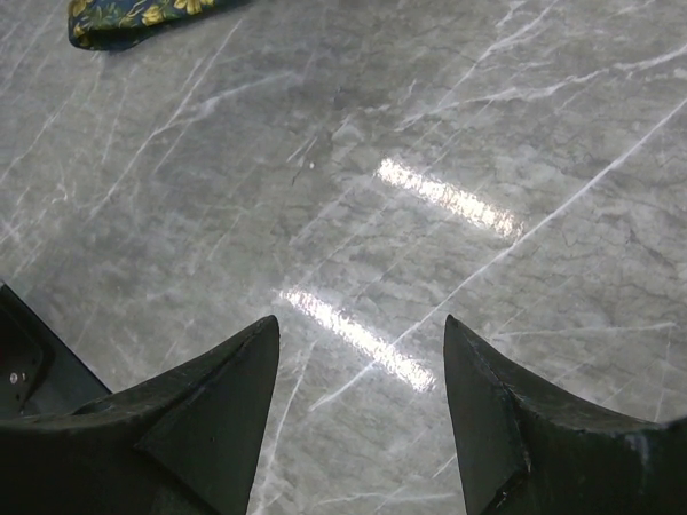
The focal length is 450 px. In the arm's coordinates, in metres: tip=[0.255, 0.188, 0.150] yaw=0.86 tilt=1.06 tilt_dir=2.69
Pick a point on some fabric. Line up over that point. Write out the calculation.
Fabric: pixel (100, 23)
Spot straight below the gripper: (463, 329)
Gap right in the picture ≈ -0.316 m
Gap up in the picture ≈ 0.275 m
Picture right, in the arm's axes = (cos(yaw), sin(yaw)) = (cos(0.86), sin(0.86)) = (0.652, 0.758)
Picture up, in the arm's axes = (-sin(yaw), cos(yaw)) = (-0.758, 0.652)
Move = gap right × picture right + gap up × picture up = -0.316 × (0.652, 0.758) + 0.275 × (-0.758, 0.652) = (-0.414, -0.060) m
Target = tip + move = (0.255, 0.188) + (-0.414, -0.060) = (-0.159, 0.128) m
Length of the move = √((-0.414)² + (-0.060)²) = 0.418 m
Lined up before the move (within 0.02 m)? 0.418 ≥ 0.02, so no
